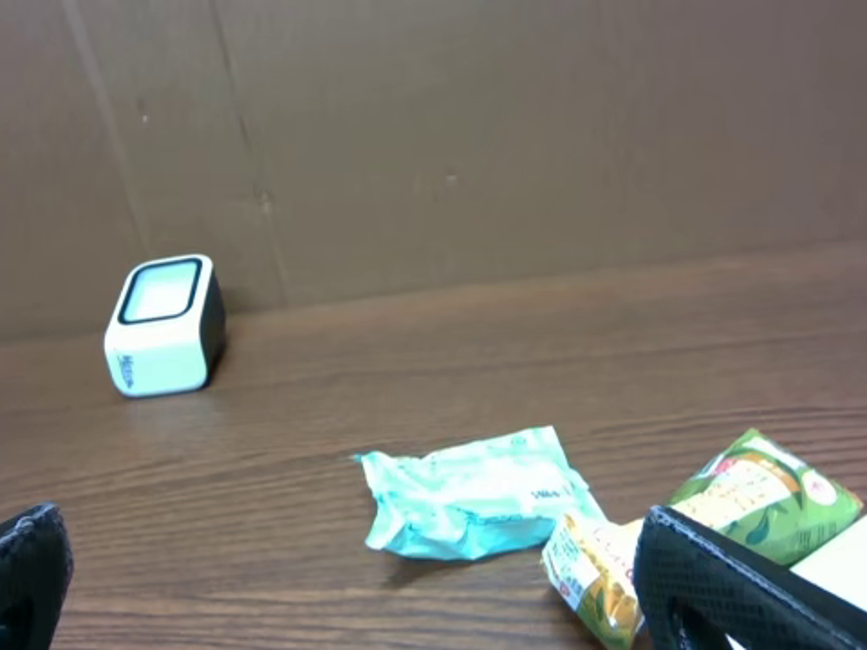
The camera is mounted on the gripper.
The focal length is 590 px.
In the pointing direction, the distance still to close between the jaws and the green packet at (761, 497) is 12.7 cm.
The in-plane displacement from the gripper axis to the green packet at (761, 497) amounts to 17.8 cm right and 10.2 cm down.
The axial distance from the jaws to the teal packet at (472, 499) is 17.7 cm.
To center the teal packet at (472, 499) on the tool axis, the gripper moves 6.6 cm right and 14.8 cm down.
